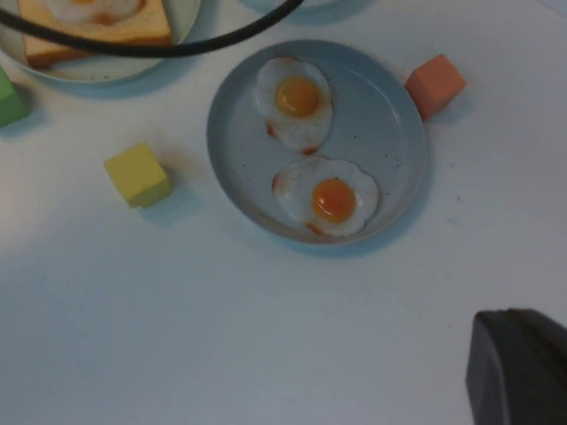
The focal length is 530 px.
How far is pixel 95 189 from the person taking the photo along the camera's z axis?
1.451 ft

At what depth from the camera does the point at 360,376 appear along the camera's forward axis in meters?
0.417

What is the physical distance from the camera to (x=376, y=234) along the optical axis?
437 millimetres

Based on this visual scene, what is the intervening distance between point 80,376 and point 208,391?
0.094 m

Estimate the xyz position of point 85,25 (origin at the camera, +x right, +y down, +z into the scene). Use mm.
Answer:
(-161, -153, 445)

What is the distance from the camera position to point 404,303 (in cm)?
44.1

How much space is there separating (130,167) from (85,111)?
91 mm

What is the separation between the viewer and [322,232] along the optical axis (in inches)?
17.41

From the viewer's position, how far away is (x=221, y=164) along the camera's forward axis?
1.484ft

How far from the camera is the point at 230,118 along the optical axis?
1.529 ft

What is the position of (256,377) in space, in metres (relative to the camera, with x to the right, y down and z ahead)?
(-0.020, 0.126, 0.408)

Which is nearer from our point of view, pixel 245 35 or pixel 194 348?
pixel 194 348

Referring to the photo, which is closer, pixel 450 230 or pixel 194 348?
pixel 194 348

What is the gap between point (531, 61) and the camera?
0.540m

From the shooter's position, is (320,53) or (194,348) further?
(320,53)

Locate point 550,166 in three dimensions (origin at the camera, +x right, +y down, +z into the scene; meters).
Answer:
(0.251, -0.044, 0.502)

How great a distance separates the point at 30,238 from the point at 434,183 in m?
0.341

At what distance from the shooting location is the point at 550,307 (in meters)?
0.453

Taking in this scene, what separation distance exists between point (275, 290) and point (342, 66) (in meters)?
0.218

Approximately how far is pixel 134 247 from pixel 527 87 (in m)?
0.401
